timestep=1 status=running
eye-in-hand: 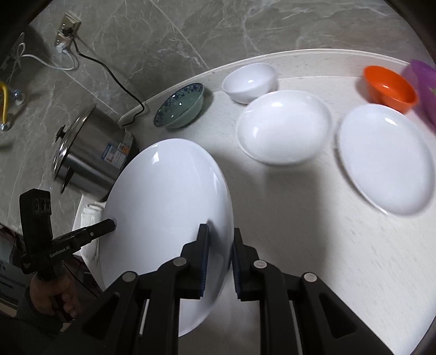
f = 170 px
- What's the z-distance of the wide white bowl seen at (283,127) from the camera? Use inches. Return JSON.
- {"result_in": 9.0}
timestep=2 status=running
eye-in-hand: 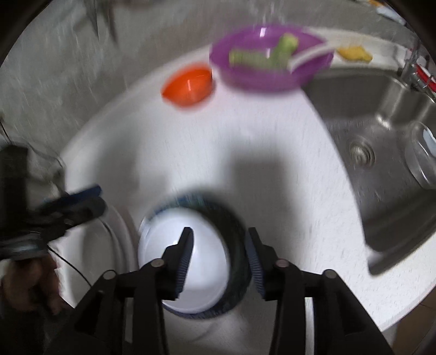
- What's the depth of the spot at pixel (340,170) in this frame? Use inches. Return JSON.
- {"result_in": 6.7}
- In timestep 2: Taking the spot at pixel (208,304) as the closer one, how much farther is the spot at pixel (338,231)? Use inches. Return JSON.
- {"result_in": 0.8}
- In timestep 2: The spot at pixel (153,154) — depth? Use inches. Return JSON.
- {"result_in": 11.2}
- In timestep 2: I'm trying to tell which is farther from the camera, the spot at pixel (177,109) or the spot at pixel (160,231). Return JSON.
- {"result": "spot at pixel (177,109)"}
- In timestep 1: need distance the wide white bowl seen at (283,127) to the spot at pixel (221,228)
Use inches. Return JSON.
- {"result_in": 7.6}
